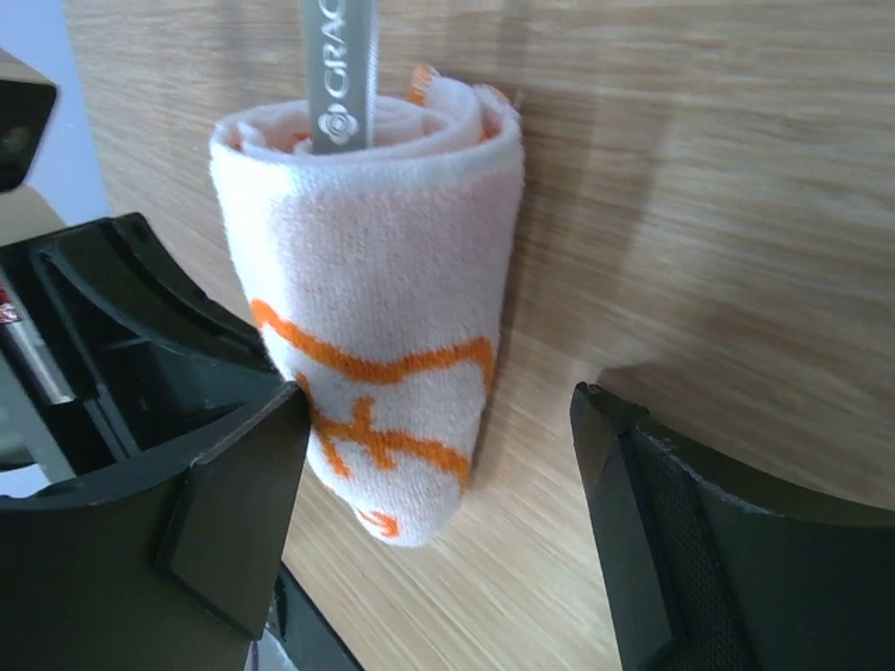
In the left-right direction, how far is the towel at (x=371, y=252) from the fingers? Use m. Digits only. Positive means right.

-0.014

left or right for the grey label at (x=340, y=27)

left

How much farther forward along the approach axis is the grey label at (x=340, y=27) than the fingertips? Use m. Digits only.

0.030

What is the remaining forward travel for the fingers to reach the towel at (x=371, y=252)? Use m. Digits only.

0.008

